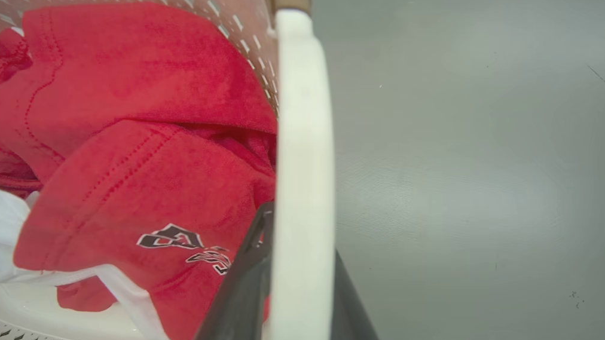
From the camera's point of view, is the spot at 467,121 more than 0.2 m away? Yes
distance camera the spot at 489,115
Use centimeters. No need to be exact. It's roughly 34 cm from the lens.
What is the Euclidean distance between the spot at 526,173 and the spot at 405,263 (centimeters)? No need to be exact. The distance is about 18 cm.
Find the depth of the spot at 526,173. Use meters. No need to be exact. Maybe 0.33 m.
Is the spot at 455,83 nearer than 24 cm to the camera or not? No
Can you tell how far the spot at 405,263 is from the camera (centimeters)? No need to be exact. 30 cm, roughly.
